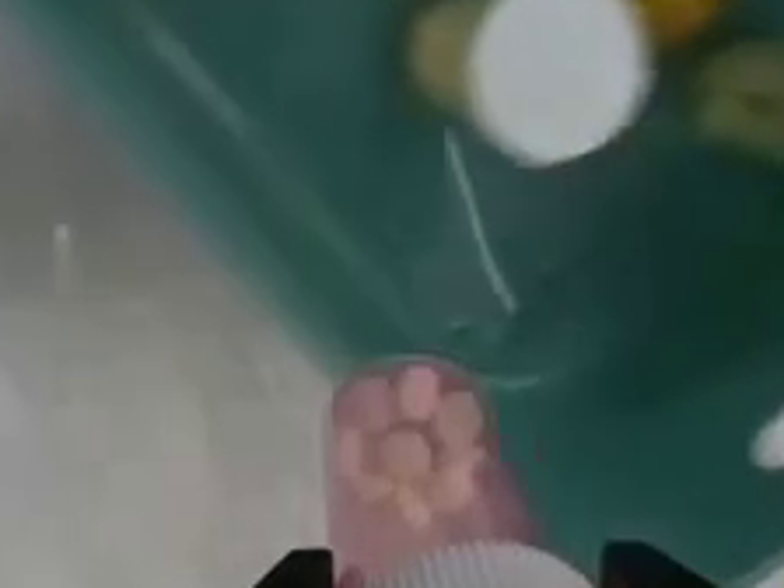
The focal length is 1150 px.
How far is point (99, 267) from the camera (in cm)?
21.6
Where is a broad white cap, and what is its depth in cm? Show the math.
Location: (554, 50)
Endpoints: (467, 70), (652, 70)
Apparent span = 652 - 467 = 185 px
True span ≈ 2.6 cm
Distance from the camera = focal length * true span / apparent span = 1150 * 2.6 / 185 = 16.2 cm
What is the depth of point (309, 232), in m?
0.22
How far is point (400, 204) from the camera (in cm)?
22.1
